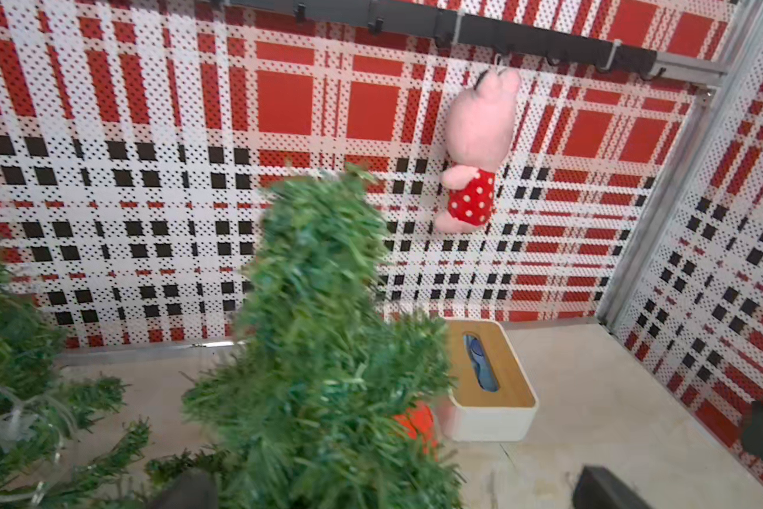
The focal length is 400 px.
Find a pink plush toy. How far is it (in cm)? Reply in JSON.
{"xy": [482, 110], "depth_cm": 47.8}
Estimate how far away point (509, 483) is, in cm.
49.2
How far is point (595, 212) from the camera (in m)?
0.737
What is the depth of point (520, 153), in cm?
63.9
